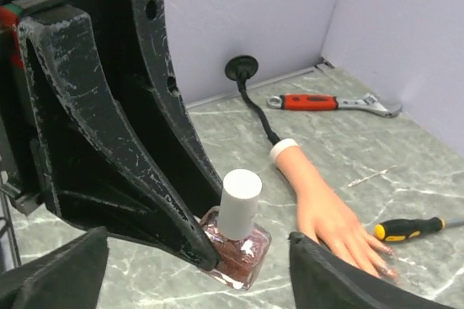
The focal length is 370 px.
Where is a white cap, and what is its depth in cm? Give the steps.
Position in the image: (237, 210)
Opposite edges: (221, 202), (257, 207)
Apparent span = sqrt((257 - 221)^2 + (207 - 202)^2) = 36 px
Actual span ≈ 1.5 cm
Distance = focal length * actual span / apparent span = 370 * 1.5 / 36 = 15.4 cm
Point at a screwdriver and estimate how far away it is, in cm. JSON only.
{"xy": [396, 230], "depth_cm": 49.4}
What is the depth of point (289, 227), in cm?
52.5
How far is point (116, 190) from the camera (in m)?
0.165
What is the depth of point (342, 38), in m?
0.784
